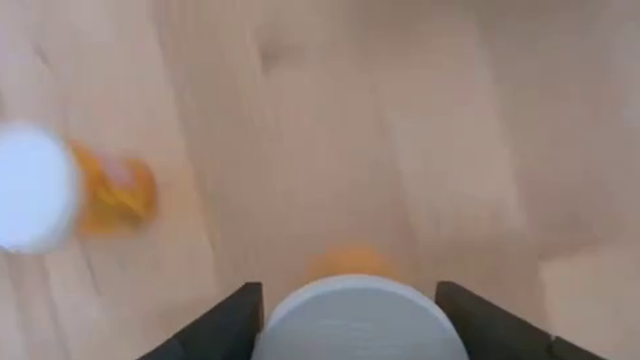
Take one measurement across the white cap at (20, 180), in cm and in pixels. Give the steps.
Physical size ≈ 4.4 cm
Opposite edges: (20, 123), (20, 252)
Size in pixels = 252 - 123 = 129 px
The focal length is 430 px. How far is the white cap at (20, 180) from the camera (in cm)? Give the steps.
Distance = focal length * physical size / size in pixels = 430 * 4.4 / 129 = 14.7 cm
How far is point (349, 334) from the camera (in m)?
0.079
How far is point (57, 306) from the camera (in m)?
0.219
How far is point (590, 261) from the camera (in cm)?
17.4
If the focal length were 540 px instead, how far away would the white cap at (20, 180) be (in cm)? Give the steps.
Distance = focal length * physical size / size in pixels = 540 * 4.4 / 129 = 18.4 cm
